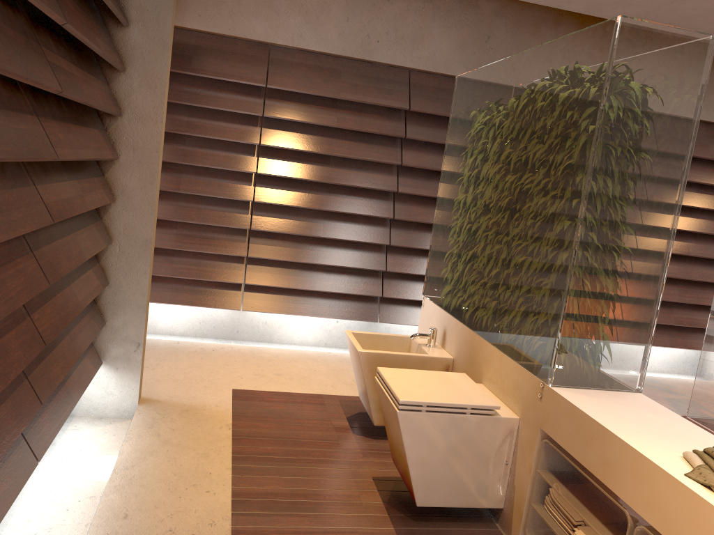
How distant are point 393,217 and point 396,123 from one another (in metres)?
0.66

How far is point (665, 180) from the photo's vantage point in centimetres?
202

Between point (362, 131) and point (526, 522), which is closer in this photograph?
point (526, 522)

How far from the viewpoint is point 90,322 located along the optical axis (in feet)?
8.69

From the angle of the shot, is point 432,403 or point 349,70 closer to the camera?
point 432,403

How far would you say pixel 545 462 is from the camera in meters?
2.11

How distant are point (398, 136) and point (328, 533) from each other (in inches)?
112

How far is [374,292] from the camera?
14.6 ft

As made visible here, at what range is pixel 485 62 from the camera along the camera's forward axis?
438 cm

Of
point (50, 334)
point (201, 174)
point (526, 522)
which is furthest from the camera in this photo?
point (201, 174)

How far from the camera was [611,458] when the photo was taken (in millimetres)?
1721

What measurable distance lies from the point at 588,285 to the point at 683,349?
12.5 feet

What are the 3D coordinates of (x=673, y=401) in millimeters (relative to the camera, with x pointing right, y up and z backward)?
(2150, -913, -4204)

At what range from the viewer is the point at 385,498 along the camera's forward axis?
94.4 inches

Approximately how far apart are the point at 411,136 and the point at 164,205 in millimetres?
1731

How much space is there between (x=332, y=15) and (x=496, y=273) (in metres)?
2.43

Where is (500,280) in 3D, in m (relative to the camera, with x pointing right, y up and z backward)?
(0.58, -0.05, -2.52)

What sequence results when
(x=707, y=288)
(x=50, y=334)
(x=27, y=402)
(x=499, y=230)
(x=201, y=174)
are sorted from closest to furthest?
1. (x=27, y=402)
2. (x=50, y=334)
3. (x=499, y=230)
4. (x=201, y=174)
5. (x=707, y=288)

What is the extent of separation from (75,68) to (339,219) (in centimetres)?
243

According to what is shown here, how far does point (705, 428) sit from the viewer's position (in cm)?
356

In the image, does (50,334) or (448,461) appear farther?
(448,461)

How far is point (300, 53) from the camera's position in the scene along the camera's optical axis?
4191 millimetres

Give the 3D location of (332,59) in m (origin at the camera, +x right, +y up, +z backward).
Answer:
(-0.17, 1.43, -4.24)
